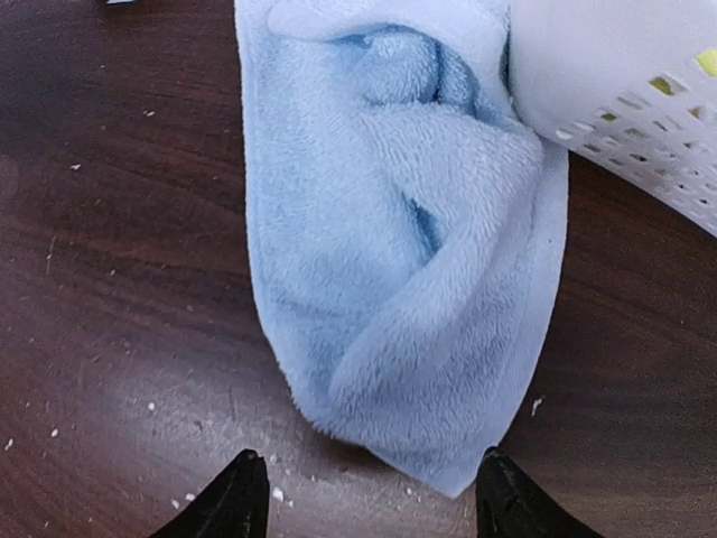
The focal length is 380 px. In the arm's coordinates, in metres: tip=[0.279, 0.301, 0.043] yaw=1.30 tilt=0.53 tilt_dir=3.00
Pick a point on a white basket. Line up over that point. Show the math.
White basket: at (613, 77)
Where the gripper would land: (374, 446)
Offset right in the picture: about 0.058 m
Offset up in the picture: about 0.092 m
Picture right, in the arm's axes = (cos(yaw), sin(yaw)) = (cos(1.30), sin(1.30)) = (0.267, 0.964)
Picture up, in the arm's axes = (-sin(yaw), cos(yaw)) = (-0.964, 0.267)
Move = offset right * picture right + offset up * picture up = 0.058 * (0.267, 0.964) + 0.092 * (-0.964, 0.267) = (-0.073, 0.080) m
Target = tip + move = (0.279, 0.301) + (-0.073, 0.080) = (0.206, 0.381) m
Length of the move = sqrt((-0.073)^2 + 0.080^2) = 0.108 m
Already lined up (within 0.02 m)? 0.108 >= 0.02, so no
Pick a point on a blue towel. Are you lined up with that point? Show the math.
Blue towel: at (407, 206)
Where the gripper would land: (374, 446)
Offset right in the picture: about 0.011 m
Offset up in the picture: about 0.075 m
Picture right, in the arm's axes = (cos(yaw), sin(yaw)) = (cos(1.30), sin(1.30)) = (0.267, 0.964)
Picture up, in the arm's axes = (-sin(yaw), cos(yaw)) = (-0.964, 0.267)
Move = offset right * picture right + offset up * picture up = 0.011 * (0.267, 0.964) + 0.075 * (-0.964, 0.267) = (-0.069, 0.031) m
Target = tip + move = (0.279, 0.301) + (-0.069, 0.031) = (0.210, 0.332) m
Length of the move = sqrt((-0.069)^2 + 0.031^2) = 0.076 m
Lined up (within 0.02 m)? 0.076 >= 0.02, so no
